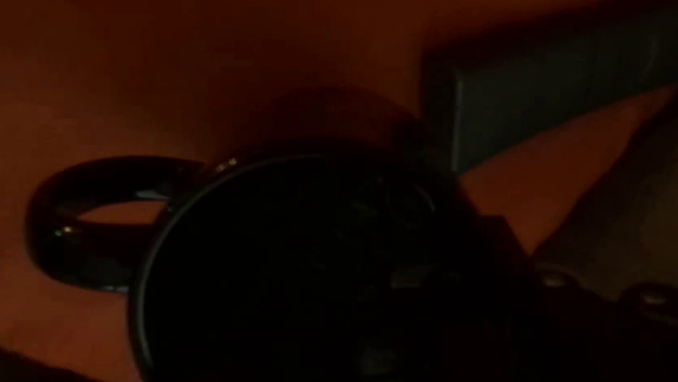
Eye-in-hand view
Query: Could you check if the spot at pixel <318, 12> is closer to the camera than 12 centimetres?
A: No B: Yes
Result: A
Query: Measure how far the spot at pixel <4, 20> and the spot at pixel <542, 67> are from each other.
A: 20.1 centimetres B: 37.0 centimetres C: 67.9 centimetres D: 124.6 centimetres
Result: A
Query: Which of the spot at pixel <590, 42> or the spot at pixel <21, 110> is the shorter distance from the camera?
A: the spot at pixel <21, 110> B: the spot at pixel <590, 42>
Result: A
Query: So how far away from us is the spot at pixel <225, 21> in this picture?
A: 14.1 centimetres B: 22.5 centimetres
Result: B
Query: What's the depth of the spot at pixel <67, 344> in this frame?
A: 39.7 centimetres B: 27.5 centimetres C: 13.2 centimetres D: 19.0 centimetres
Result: B
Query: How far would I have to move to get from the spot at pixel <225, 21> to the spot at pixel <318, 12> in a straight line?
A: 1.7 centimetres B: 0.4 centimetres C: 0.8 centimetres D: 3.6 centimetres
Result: D
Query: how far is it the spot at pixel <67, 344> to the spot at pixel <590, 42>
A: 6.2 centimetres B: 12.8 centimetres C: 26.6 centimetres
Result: C
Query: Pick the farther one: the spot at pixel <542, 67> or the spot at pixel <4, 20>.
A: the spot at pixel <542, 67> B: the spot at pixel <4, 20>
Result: A
